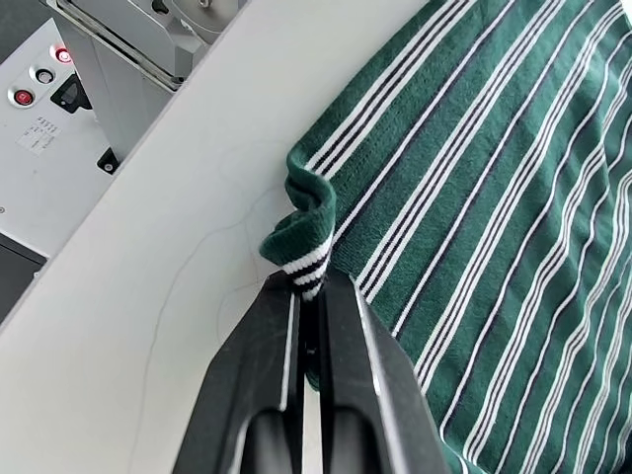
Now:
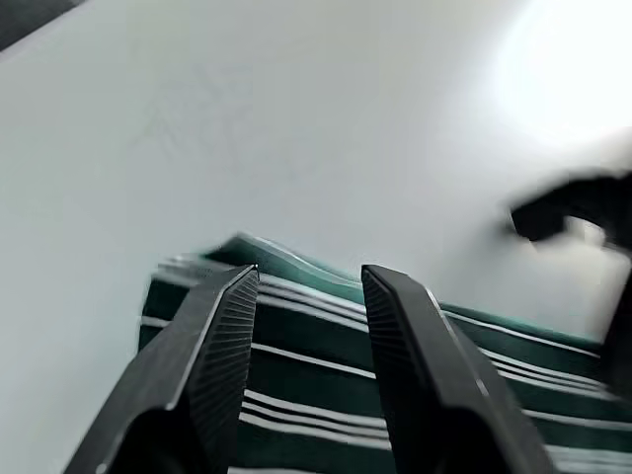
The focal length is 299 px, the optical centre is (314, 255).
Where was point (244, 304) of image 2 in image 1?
on the gripper
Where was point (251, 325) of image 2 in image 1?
on the gripper
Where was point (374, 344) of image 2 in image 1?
on the gripper
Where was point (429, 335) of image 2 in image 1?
on the gripper
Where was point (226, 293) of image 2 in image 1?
on the gripper
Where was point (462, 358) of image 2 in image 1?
on the gripper
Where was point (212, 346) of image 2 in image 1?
on the gripper
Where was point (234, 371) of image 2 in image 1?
on the gripper
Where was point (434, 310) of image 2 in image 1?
on the gripper
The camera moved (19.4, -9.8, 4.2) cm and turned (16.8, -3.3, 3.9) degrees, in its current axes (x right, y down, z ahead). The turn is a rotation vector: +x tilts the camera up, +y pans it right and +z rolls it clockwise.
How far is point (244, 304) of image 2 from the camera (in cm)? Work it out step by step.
Same point in image 1: it moves with the camera, so can't triangulate
Depth by eye: about 8.4 cm
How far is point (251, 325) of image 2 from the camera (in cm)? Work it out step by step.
Same point in image 1: it moves with the camera, so can't triangulate
Depth by eye: about 9.0 cm
